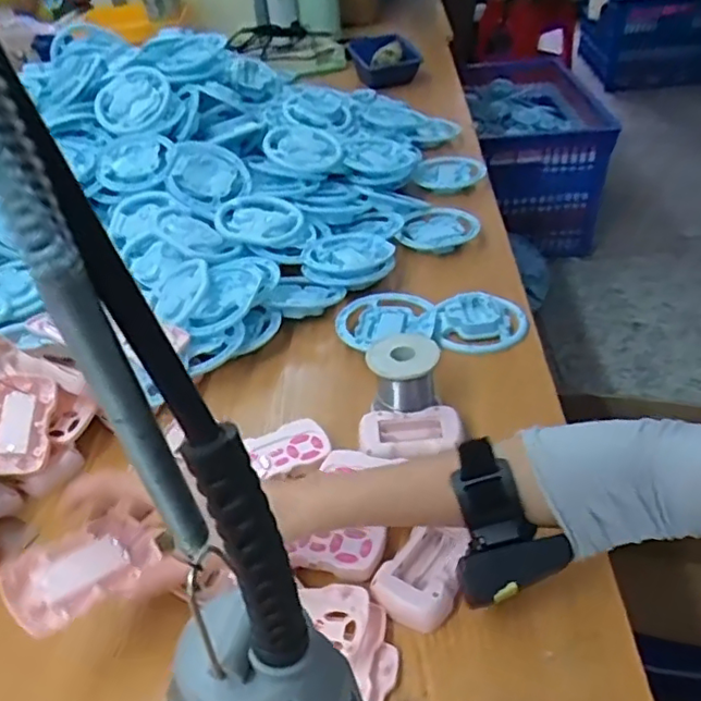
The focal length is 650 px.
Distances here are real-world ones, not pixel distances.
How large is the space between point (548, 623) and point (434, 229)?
557 millimetres

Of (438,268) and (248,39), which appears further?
(248,39)

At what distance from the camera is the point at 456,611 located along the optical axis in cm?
41.4

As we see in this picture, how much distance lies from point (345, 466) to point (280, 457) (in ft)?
0.18

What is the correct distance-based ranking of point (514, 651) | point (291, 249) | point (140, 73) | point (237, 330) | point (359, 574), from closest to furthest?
1. point (514, 651)
2. point (359, 574)
3. point (237, 330)
4. point (291, 249)
5. point (140, 73)

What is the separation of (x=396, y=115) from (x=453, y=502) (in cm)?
87.8

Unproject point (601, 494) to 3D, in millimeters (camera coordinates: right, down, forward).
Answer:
(146, 84, 365)

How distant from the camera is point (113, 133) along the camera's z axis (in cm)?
91.9

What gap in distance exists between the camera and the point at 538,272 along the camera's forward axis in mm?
2172

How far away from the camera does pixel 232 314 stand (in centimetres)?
66.1

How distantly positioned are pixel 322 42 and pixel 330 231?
2.818 ft

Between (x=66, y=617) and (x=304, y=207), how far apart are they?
601 millimetres

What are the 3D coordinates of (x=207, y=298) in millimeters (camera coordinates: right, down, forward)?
(-146, -49, 687)

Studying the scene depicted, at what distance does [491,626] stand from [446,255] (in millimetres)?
520

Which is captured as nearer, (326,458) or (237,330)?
(326,458)

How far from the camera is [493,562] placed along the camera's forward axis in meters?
0.38

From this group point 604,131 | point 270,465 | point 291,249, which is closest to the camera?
point 270,465

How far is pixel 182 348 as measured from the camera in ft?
2.06

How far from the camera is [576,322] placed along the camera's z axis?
6.678 ft

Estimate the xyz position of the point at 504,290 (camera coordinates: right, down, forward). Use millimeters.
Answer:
(194, -71, 832)

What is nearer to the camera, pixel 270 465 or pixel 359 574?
pixel 359 574

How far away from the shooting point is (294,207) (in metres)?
0.85

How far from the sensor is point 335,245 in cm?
80.4
